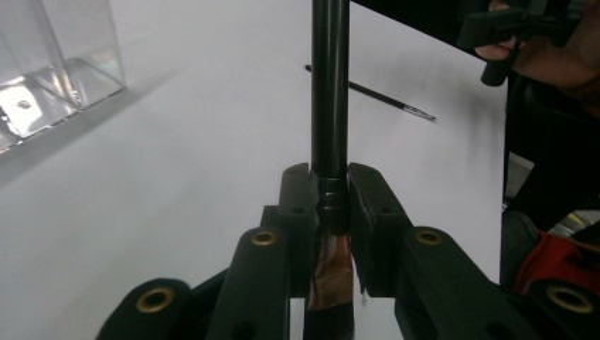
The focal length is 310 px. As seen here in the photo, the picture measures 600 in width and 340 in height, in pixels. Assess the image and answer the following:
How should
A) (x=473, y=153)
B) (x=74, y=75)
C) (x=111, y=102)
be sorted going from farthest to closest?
(x=473, y=153), (x=111, y=102), (x=74, y=75)

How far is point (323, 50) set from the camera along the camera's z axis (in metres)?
0.08

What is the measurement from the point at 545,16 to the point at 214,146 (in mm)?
267

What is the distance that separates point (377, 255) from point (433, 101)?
12.79 inches

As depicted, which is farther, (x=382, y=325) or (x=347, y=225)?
(x=382, y=325)

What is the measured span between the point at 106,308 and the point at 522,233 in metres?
0.37

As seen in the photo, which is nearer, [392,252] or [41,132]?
[392,252]

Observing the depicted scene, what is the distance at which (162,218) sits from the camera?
0.608 ft

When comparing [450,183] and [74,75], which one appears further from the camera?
[450,183]

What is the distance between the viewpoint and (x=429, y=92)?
36.3 cm

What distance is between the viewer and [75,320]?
0.14 m

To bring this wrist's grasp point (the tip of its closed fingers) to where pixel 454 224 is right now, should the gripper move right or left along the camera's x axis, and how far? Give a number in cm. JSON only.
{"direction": "right", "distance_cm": 11.2}

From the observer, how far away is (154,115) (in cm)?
23.7

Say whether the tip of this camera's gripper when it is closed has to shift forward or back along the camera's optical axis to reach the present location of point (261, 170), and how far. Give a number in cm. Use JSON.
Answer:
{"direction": "forward", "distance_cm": 11.4}

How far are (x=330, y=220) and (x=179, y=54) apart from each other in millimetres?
271

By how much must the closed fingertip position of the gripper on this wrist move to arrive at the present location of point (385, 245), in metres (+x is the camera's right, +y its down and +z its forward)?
(0.011, 0.011, -0.039)

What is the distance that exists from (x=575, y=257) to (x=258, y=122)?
333mm

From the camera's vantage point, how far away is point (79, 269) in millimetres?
157

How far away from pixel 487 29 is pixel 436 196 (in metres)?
0.13

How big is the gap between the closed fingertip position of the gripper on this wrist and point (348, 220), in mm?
24

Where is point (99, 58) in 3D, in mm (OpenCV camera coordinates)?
(-139, -77, 211)

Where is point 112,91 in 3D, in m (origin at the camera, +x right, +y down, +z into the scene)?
(-0.146, -0.061, 0.236)

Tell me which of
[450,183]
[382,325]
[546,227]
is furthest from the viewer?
[546,227]

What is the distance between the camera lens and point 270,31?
1.194 feet

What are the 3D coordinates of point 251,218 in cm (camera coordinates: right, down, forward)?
(-3.2, 3.2, 20.0)

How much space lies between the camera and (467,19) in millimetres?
215

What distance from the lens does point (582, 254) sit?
0.31 m
